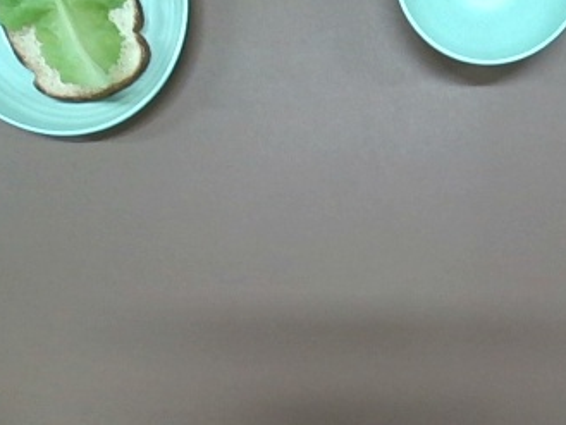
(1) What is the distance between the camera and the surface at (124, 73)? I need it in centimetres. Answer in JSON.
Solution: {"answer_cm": 54.1}
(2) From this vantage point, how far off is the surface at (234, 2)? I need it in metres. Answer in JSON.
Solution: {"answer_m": 0.548}
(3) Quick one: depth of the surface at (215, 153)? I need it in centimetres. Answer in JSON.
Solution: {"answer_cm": 55.6}
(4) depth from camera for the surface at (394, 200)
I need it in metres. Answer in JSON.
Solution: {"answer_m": 0.536}
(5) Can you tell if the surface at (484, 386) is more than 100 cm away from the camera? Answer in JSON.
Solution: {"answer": false}
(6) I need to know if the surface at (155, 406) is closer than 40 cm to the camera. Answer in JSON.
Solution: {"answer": false}
